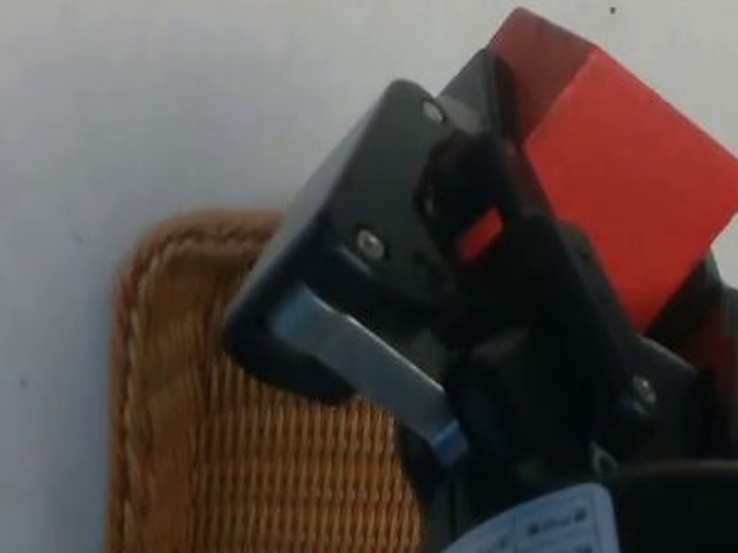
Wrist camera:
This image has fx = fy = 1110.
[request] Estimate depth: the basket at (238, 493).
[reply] I'd say 494 mm.
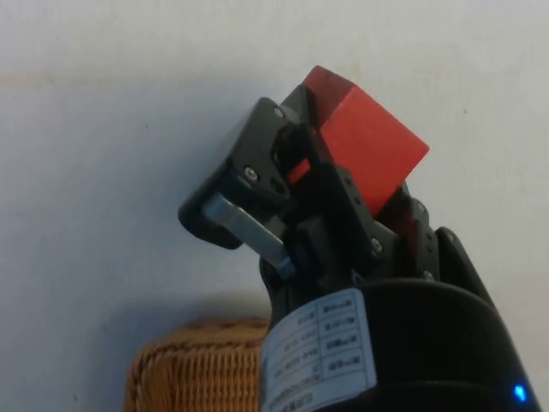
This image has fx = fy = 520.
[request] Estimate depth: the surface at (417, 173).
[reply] I'd say 406 mm.
